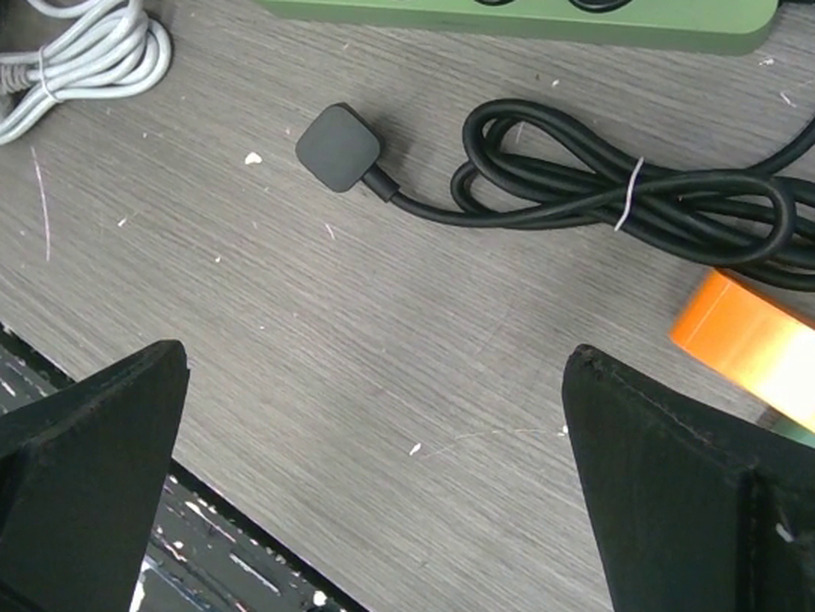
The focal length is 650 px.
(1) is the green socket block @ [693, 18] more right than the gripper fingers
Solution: Yes
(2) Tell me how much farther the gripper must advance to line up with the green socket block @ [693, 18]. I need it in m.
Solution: Approximately 0.159 metres.
